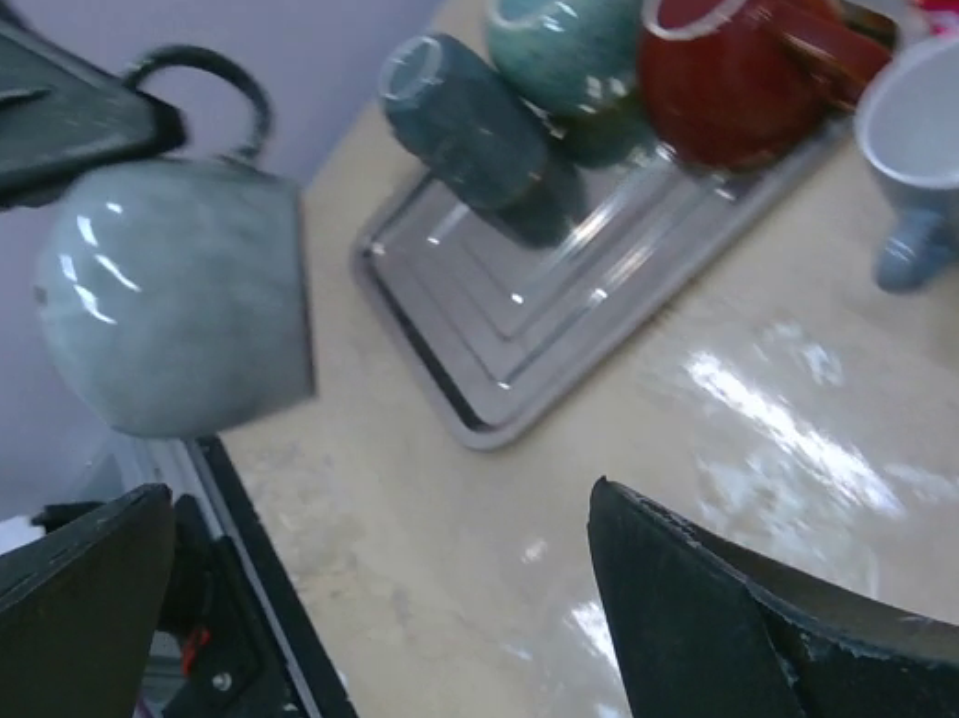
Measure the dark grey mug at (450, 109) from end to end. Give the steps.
Actual span ~ 13.4 cm
Endpoints: (391, 55), (532, 186)
Span in pixels = sqrt((532 - 391)**2 + (186 - 55)**2) = 192 px
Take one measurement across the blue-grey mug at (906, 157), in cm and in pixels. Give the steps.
Actual span ~ 9.9 cm
Endpoints: (906, 50), (906, 291)
Span in pixels = 291 - 50 = 241 px
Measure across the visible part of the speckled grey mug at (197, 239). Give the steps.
Actual span ~ 7.9 cm
Endpoints: (43, 253), (298, 231)
Span in pixels = sqrt((298 - 43)**2 + (253 - 231)**2) = 256 px
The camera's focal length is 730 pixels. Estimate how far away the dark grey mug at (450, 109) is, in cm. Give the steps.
Depth = focal length * actual span / span in pixels = 730 * 13.4 / 192 = 50.9 cm
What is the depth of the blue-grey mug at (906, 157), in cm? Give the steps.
Depth = focal length * actual span / span in pixels = 730 * 9.9 / 241 = 30.0 cm
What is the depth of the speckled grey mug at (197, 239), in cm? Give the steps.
Depth = focal length * actual span / span in pixels = 730 * 7.9 / 256 = 22.5 cm
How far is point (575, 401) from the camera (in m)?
0.446
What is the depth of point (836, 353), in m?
0.358
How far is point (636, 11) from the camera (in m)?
0.452
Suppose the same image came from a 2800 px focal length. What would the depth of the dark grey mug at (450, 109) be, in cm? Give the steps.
Depth = focal length * actual span / span in pixels = 2800 * 13.4 / 192 = 195.4 cm
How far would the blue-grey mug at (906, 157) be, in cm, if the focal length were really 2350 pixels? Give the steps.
Depth = focal length * actual span / span in pixels = 2350 * 9.9 / 241 = 96.5 cm
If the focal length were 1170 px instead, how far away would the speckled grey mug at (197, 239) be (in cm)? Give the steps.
Depth = focal length * actual span / span in pixels = 1170 * 7.9 / 256 = 36.1 cm
